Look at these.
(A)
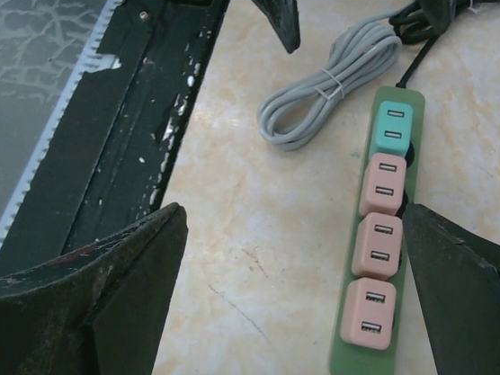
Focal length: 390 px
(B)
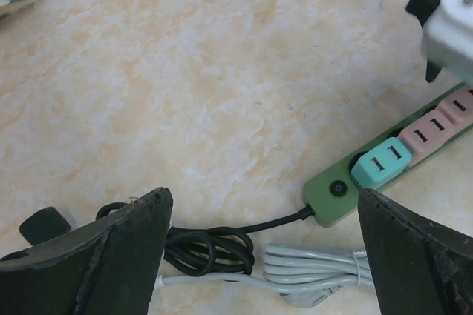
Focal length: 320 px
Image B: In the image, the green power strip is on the right.
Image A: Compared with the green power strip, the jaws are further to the left in the image.
